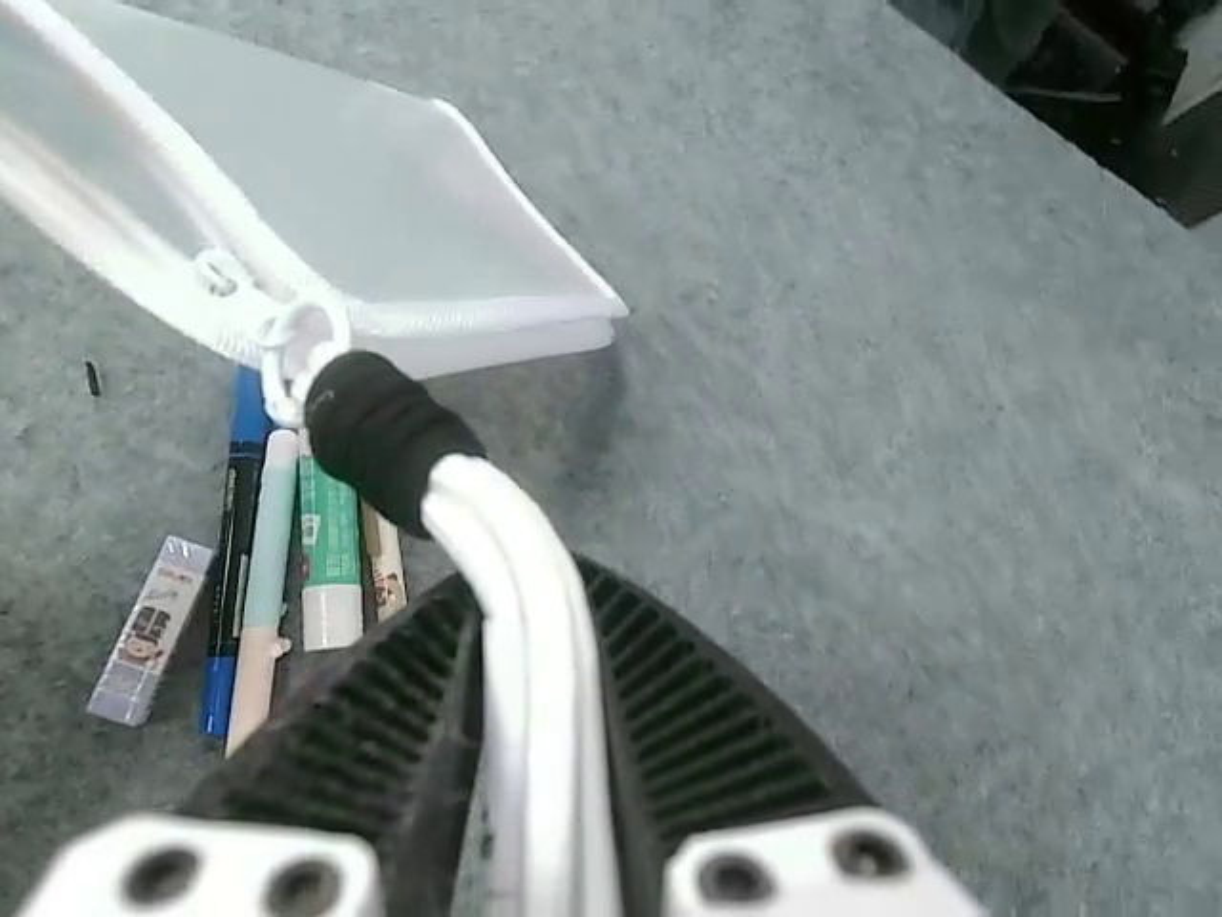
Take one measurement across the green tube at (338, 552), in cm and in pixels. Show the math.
True span ≈ 1.9 cm
Edge pixels: (302, 553), (361, 552)
Span in pixels = √((361 - 302)² + (553 - 552)²) = 59 px
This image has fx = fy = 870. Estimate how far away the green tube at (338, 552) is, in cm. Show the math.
Distance = focal length · true span / span in pixels = 870 · 1.9 / 59 = 28.0 cm
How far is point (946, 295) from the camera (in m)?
0.407
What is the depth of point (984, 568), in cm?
37.4
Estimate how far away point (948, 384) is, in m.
0.394
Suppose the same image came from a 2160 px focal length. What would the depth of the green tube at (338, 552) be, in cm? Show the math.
Distance = focal length · true span / span in pixels = 2160 · 1.9 / 59 = 69.6 cm
